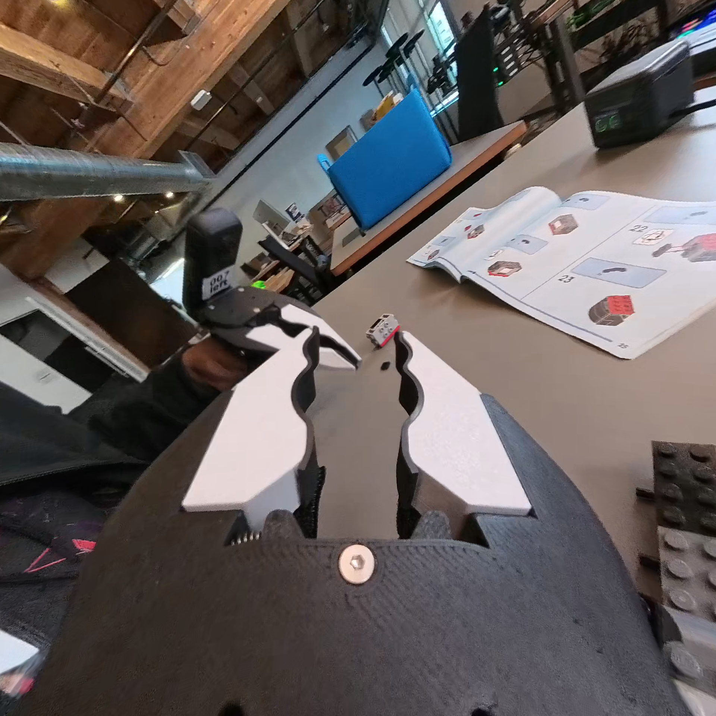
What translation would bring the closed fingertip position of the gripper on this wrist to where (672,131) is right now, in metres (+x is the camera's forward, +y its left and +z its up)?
(0.132, -0.300, 0.200)

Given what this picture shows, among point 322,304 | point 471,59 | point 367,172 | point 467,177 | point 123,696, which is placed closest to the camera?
point 123,696

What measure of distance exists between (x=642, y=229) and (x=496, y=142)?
3.108 ft

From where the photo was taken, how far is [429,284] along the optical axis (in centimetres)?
37.8

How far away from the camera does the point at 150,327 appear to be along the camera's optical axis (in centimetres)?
212.5

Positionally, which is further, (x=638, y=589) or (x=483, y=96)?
(x=483, y=96)

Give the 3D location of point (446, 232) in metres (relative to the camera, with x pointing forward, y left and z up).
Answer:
(0.466, -0.138, 0.194)

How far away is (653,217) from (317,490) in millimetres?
318

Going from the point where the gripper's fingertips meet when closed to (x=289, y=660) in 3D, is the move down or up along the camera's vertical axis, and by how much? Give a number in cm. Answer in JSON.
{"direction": "down", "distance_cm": 5.6}

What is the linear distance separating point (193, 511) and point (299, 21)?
682.6cm

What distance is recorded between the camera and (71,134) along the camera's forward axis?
11.365 ft

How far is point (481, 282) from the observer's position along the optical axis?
277mm

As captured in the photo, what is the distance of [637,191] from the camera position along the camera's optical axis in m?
0.253

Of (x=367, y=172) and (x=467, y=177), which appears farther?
(x=367, y=172)

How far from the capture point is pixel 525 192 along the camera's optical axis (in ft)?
1.084

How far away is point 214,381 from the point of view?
0.325m

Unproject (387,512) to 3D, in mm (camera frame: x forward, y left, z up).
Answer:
(182, -18, -94)

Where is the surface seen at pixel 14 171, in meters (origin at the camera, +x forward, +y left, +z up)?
(2.336, 2.673, 1.449)

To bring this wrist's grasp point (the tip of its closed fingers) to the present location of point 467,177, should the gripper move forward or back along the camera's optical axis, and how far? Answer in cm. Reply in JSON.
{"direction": "forward", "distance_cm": 84.9}

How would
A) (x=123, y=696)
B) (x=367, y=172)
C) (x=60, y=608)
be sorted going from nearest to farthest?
1. (x=123, y=696)
2. (x=60, y=608)
3. (x=367, y=172)

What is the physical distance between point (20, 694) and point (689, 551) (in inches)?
11.21

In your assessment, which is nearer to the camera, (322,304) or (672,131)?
(672,131)

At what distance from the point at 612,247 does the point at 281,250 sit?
1671 mm

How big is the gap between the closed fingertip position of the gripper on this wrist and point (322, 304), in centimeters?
49.1

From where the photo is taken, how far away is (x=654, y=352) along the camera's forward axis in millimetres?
152

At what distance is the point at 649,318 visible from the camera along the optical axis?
0.543 ft

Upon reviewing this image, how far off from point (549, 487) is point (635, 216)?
0.268 m
